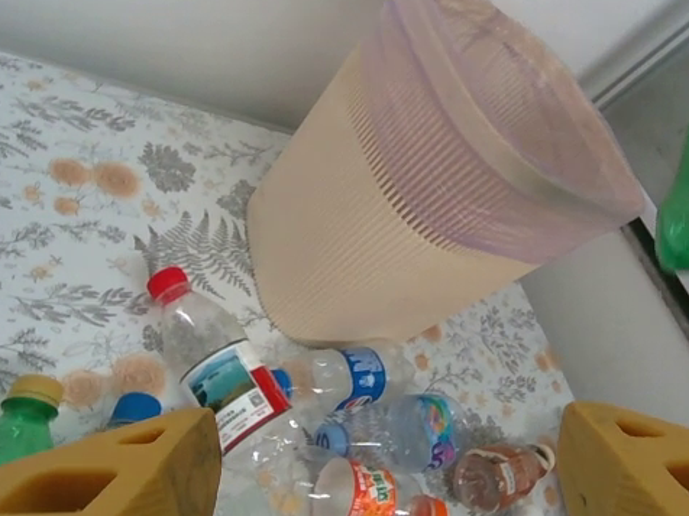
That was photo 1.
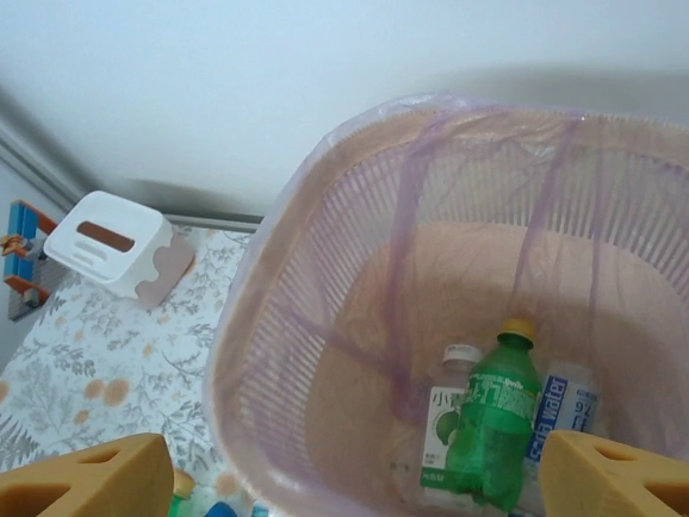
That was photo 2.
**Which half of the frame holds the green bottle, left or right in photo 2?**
right

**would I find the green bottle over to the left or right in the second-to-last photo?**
left

